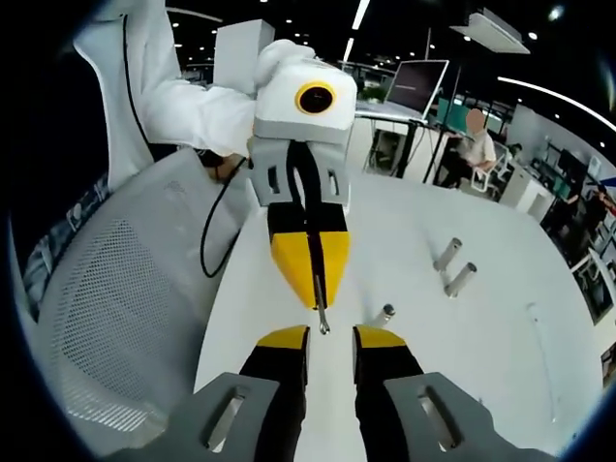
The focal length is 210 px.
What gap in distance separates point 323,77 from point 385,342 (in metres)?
0.15

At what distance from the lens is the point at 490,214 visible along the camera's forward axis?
466 millimetres

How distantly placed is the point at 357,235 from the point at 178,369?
0.34 meters

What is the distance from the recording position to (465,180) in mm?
1664

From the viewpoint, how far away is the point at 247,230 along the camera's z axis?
0.34 m

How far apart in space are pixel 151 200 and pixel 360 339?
10.39 inches

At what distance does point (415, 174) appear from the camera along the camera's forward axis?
1.85m

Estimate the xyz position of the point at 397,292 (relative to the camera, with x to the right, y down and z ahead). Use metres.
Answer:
(0.125, 0.087, 0.261)

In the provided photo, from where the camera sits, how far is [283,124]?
5.34 inches

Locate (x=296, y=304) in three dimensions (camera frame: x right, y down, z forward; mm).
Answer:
(-14, 91, 245)

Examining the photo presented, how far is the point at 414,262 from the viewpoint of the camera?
30.5 cm

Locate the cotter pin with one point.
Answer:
[323,315]

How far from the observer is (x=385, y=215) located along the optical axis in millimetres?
399

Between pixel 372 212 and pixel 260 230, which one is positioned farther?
pixel 372 212

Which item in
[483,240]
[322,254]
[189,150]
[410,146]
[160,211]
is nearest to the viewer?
[322,254]

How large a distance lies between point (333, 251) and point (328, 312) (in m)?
0.14

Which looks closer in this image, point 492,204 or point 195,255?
point 195,255

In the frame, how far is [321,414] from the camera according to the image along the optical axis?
144 millimetres
